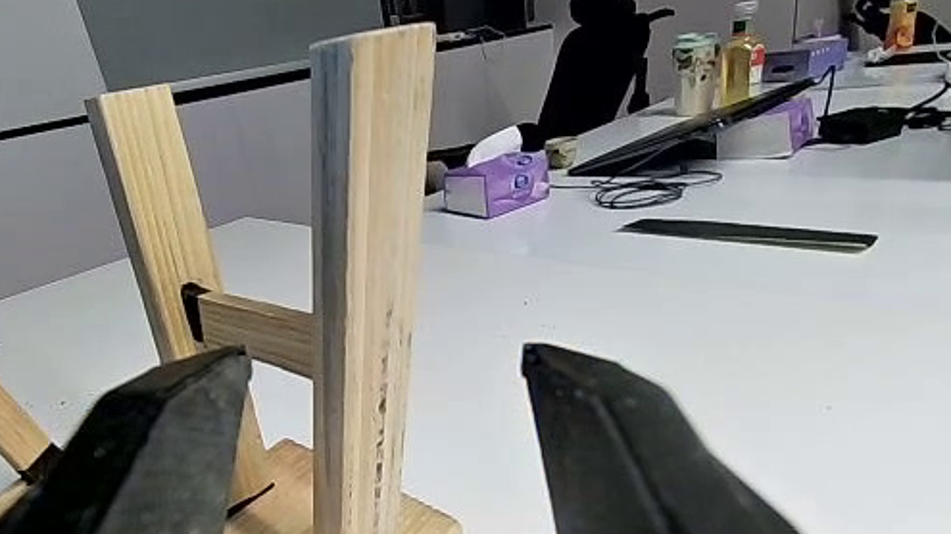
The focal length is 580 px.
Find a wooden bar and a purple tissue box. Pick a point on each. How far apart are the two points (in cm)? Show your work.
Wooden bar: pixel (371, 81), depth ≈ 15.4 cm
Purple tissue box: pixel (487, 189), depth ≈ 75.5 cm
Gap across the image ≈ 16.3 cm
Depth gap = 75.5 - 15.4 = 60.1 cm
Straight-line distance = √(gap across the image² + depth gap²) = √(16.3² + 60.1²) = 62.3 cm
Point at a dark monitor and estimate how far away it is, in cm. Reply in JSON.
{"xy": [650, 150], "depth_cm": 79.6}
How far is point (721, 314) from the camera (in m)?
0.442
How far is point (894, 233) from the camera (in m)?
0.519
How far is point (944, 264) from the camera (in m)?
0.452
